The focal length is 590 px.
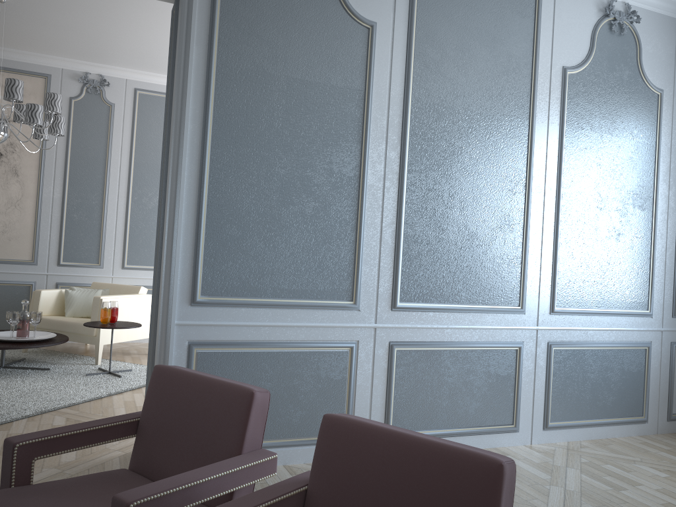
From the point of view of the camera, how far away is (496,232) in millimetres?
3224

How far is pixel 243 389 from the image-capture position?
158 cm

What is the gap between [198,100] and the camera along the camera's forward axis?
2604 mm

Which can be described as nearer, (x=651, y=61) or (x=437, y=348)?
(x=437, y=348)

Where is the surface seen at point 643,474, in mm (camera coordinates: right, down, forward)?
(1537, 1161, 2941)

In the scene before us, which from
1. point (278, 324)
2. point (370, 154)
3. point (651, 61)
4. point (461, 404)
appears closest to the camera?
point (278, 324)

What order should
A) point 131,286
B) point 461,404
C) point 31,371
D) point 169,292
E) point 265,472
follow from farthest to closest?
point 131,286
point 31,371
point 461,404
point 169,292
point 265,472

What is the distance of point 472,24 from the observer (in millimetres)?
3161

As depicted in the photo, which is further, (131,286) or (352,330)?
(131,286)

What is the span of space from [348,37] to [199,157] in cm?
96

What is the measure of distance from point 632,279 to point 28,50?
5.45 meters

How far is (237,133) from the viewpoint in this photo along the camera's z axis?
267 cm

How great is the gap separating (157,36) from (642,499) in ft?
15.3

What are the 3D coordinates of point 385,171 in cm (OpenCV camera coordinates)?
(24, -36, 297)

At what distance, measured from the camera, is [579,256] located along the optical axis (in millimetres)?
3453

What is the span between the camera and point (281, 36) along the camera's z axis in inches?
108

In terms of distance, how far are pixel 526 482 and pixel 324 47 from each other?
227 centimetres

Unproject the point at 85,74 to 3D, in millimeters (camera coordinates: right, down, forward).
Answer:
(-2483, -1662, 5755)

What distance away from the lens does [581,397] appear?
346 cm

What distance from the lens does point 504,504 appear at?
110cm

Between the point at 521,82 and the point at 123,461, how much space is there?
112 inches

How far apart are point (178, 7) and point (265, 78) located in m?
0.49

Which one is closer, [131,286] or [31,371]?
[31,371]
